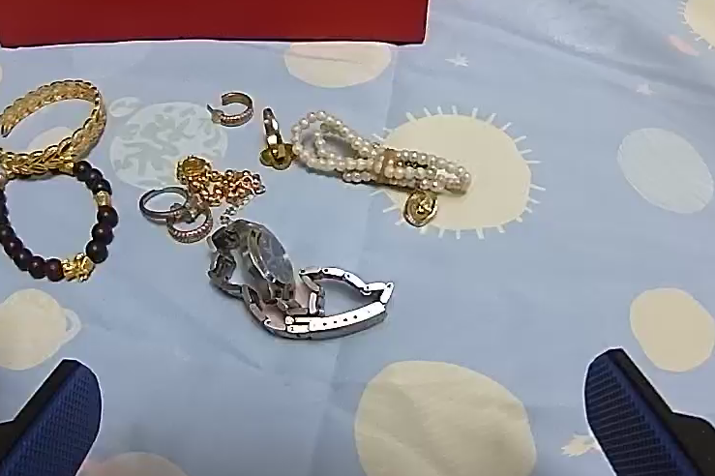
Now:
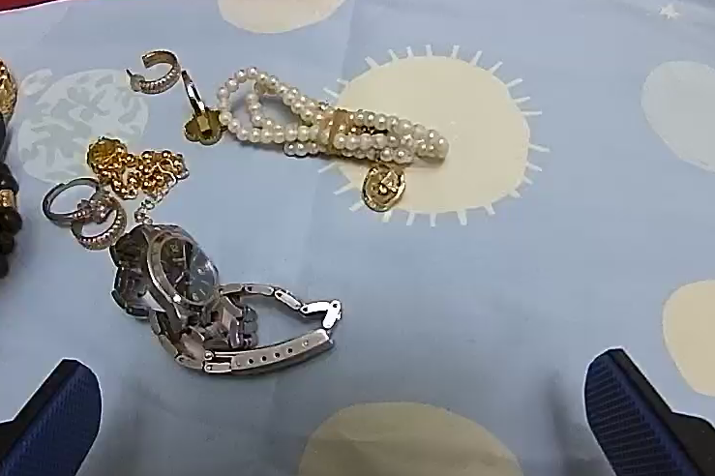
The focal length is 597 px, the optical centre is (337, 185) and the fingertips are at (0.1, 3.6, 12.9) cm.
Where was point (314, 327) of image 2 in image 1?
[373, 301]
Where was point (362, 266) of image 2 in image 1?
[406, 263]
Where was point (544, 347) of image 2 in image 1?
[542, 328]
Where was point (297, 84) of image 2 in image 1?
[355, 128]
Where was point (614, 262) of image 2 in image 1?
[594, 271]
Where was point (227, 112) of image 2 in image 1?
[299, 145]
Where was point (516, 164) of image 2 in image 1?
[520, 198]
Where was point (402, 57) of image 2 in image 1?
[433, 114]
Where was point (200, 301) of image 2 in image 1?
[282, 281]
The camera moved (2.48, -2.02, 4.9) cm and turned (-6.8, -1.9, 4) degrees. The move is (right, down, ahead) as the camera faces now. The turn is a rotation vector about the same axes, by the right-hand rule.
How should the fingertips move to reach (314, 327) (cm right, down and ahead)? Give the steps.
Match in image 1: (373, 301)
Lens distortion: small
Corrected for the turn = (373, 301) rotated by (6.8, 1.9, -4) degrees = (398, 226)
Disparity in y = 226 - 327 = -101 px
Pixels from centre = 226 - 185 = 41 px
Depth = (focal length × move down - pixels from centre × move ahead) / disparity = (597 × (-2.02) - 41 × 4.9) / (-101) = (-1205.94 - 200.9) / (-101) = -1406.84 / (-101) = 13.9 cm
Right of the camera = (x - centre x) × depth / focal length = (314 - 337) × 13.9 / 597 = -0.5 cm
Down from the camera = (y - centre y) × depth / focal length = (327 - 185) × 13.9 / 597 = 3.3 cm
Offset = (right, down, depth) - fingertips = (-0.5, 3.3, 13.9) - (0.1, 3.6, 12.9) = (-0.6, -0.3, 1.0) cm
Between the fingers? maybe
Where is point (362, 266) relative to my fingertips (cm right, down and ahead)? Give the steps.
Match in image 1: (406, 263)
Lens distortion: small
Corrected for the turn = (406, 263) rotated by (6.8, 1.9, -4) degrees = (428, 186)
Disparity in y = 186 - 266 = -80 px
Pixels from centre = 186 - 185 = 1 px
Depth = (focal length × move down - pixels from centre × move ahead) / disparity = (597 × (-2.02) - 1 × 4.9) / (-80) = (-1205.94 - 4.9) / (-80) = -1210.84 / (-80) = 15.1 cm
Right of the camera = (x - centre x) × depth / focal length = (362 - 337) × 15.1 / 597 = 0.6 cm
Down from the camera = (y - centre y) × depth / focal length = (266 - 185) × 15.1 / 597 = 2.0 cm
Offset = (right, down, depth) - fingertips = (0.6, 2.0, 15.1) - (0.1, 3.6, 12.9) = (0.5, -1.6, 2.2) cm
Between the fingers? no
